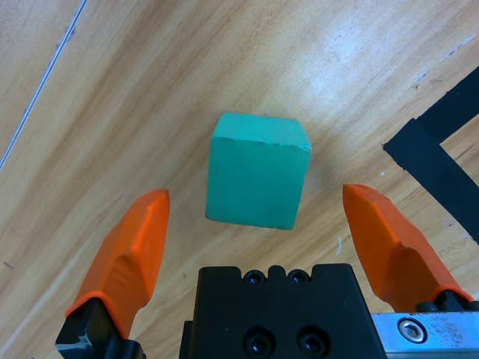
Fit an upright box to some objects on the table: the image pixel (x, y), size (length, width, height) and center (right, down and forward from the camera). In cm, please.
- green cube block: [259, 165], [4.1, 3.9, 4.1], [0.8, -0.7, 14.2] cm

